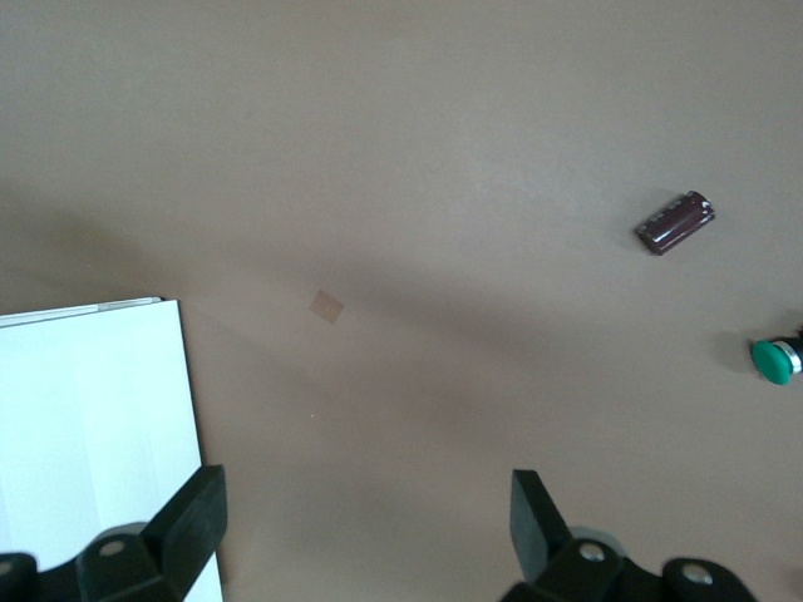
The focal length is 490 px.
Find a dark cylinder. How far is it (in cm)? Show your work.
Position in the image: (686, 213)
Endpoints: (665, 207), (686, 237)
Span in pixels = √((686 - 665)² + (237 - 207)²) = 37 px
True span ≈ 3.0 cm
Distance from the camera = focal length × true span / span in pixels = 490 × 3.0 / 37 = 39.7 cm
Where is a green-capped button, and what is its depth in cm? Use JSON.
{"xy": [771, 360], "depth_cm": 39.7}
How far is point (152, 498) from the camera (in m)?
0.442
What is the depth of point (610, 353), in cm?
44.0
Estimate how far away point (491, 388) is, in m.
0.464
